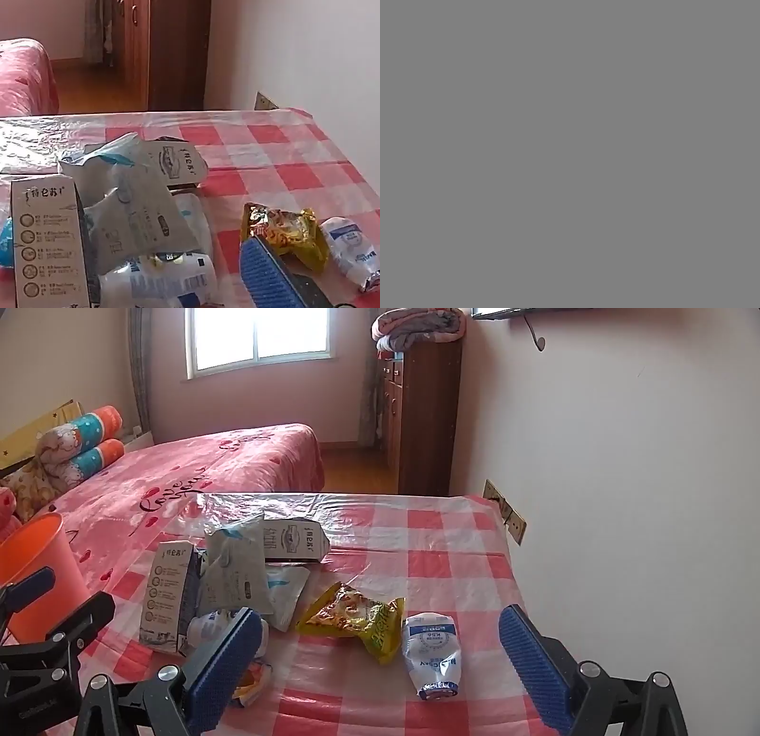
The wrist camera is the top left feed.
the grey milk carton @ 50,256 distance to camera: 23 centimeters
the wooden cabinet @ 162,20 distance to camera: 149 centimeters
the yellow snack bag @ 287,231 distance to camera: 32 centimeters
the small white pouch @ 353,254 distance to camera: 31 centimeters
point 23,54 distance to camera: 119 centimeters
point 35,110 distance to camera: 94 centimeters
